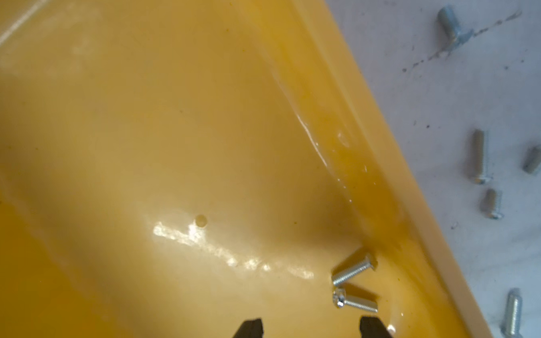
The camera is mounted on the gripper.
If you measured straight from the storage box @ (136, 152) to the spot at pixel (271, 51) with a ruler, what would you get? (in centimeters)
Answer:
7.5 cm.
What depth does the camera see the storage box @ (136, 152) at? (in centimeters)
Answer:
13.5 cm.
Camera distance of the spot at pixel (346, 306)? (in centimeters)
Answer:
13.4 cm.
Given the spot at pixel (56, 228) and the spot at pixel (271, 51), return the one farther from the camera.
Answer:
The spot at pixel (56, 228).
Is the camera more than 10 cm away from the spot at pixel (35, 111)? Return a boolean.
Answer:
True
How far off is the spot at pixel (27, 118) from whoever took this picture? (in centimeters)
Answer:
13.7 cm.
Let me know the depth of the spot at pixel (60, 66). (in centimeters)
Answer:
13.1 cm.
